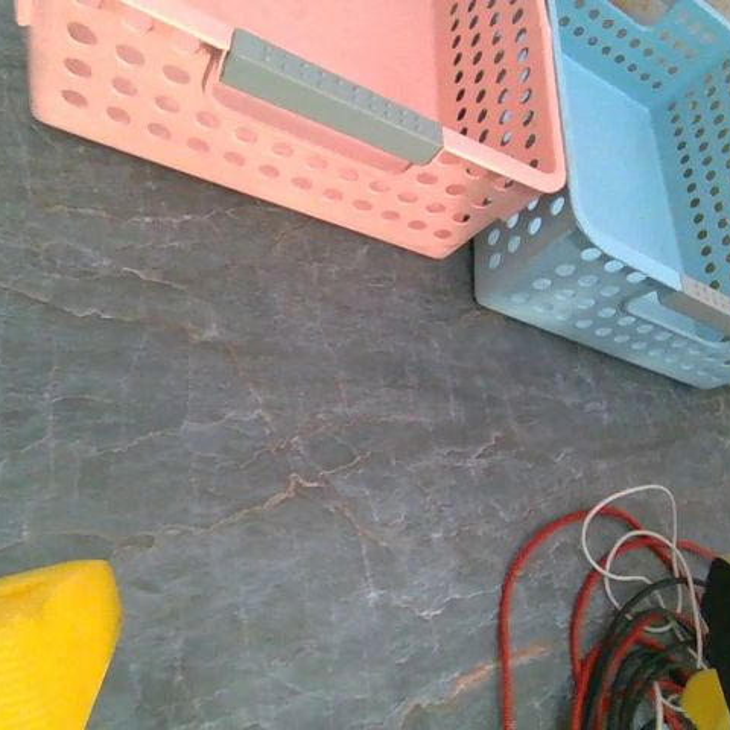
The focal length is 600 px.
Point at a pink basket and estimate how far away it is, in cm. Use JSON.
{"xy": [443, 137], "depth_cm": 22.0}
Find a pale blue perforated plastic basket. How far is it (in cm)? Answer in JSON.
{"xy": [697, 155], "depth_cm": 45.5}
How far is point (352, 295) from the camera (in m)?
0.278
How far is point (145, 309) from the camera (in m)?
0.225
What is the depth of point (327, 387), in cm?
25.3
